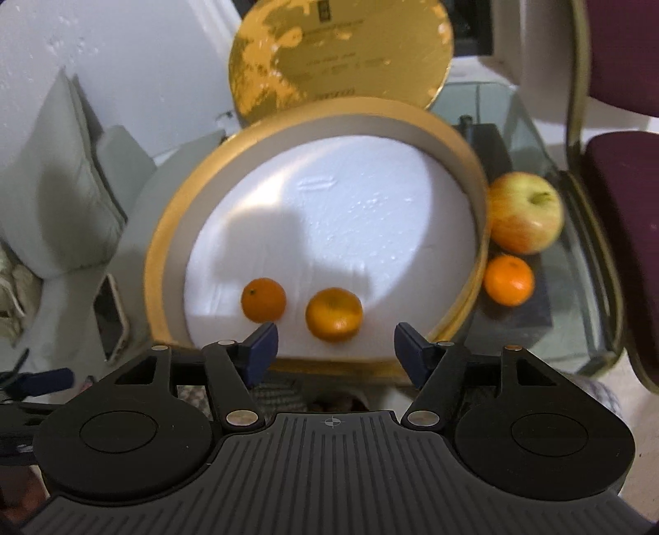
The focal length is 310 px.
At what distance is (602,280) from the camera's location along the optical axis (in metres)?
0.258

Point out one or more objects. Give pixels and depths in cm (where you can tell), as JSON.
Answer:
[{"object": "glass tabletop", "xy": [577, 312]}, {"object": "apple", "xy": [523, 211], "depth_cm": 22.7}]

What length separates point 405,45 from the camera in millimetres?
346

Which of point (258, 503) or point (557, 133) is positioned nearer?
point (258, 503)

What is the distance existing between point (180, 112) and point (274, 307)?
1.756 ft

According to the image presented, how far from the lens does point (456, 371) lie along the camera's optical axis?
3.05 inches

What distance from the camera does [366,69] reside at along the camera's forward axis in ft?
1.218

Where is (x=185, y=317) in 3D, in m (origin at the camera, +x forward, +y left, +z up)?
(0.334, 0.182, -0.066)

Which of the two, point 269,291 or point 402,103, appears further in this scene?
point 402,103

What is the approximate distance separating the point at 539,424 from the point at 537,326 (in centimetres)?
26.5

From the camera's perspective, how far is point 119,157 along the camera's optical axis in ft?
1.866

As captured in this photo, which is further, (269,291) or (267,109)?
(267,109)

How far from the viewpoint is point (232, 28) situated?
0.437m

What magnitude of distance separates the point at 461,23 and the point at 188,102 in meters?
0.576

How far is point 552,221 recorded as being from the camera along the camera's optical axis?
221 millimetres

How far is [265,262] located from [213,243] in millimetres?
95

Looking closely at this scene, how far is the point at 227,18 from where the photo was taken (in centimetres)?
41.9

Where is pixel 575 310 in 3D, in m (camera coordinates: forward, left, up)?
(0.252, -0.252, -0.051)
